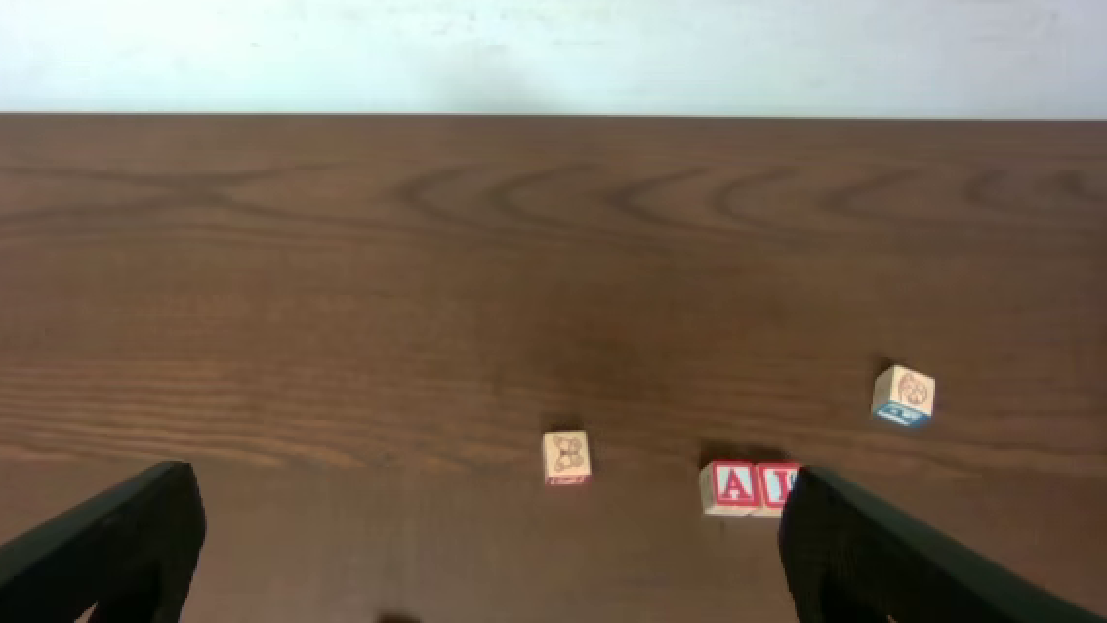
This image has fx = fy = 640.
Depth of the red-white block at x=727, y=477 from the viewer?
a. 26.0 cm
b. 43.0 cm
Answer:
b
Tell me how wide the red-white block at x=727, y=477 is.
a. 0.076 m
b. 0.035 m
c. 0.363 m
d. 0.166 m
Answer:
b
